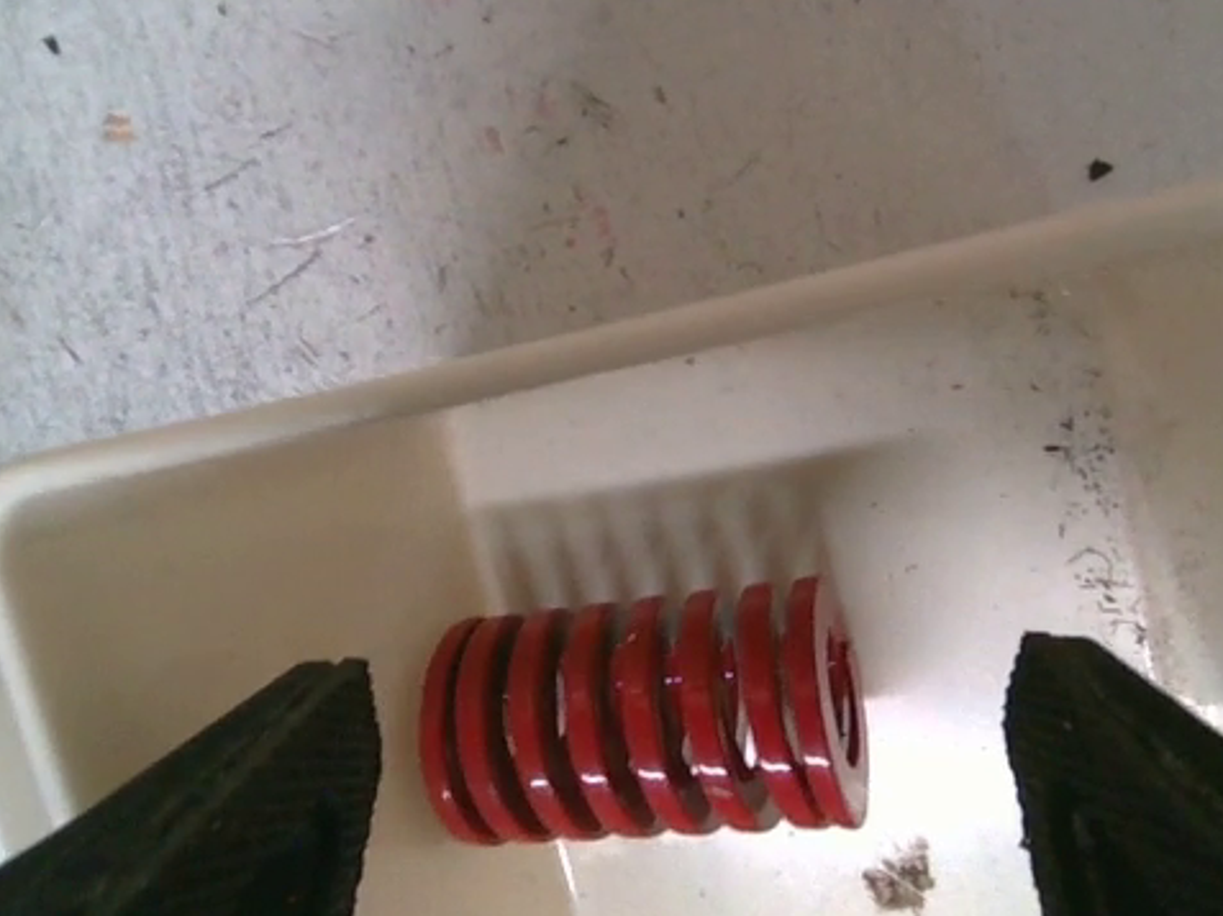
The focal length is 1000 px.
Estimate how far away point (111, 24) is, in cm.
15.3
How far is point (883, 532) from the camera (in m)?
0.138
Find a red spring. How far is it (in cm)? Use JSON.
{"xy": [647, 724], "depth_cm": 11.7}
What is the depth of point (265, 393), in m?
0.157
